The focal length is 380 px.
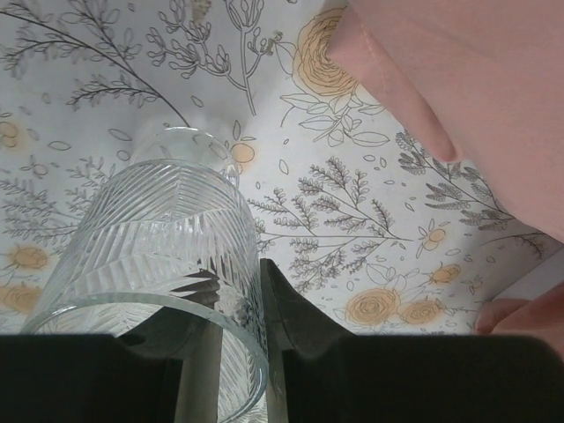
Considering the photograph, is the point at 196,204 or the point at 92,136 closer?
the point at 196,204

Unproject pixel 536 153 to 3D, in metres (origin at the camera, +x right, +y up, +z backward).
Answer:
(0.081, 0.019, -0.129)

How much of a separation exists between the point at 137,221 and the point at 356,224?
157 millimetres

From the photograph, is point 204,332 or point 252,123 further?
point 252,123

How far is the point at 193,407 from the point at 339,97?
0.16 m

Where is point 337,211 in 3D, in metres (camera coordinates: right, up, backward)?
(0.032, 0.000, -0.230)

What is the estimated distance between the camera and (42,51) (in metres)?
0.16

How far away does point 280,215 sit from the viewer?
8.91 inches

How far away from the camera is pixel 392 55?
0.393ft

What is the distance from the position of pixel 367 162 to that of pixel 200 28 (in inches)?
4.36

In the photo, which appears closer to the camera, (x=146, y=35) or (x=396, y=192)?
(x=146, y=35)

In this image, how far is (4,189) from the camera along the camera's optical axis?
19.2cm

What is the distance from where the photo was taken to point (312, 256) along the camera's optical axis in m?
0.25

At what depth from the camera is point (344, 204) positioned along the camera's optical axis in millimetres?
228

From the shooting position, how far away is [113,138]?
0.19 meters

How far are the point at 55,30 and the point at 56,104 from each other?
0.110 feet

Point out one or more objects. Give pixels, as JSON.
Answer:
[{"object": "ribbed glass", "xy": [156, 230]}]

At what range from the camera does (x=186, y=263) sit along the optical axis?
98 mm
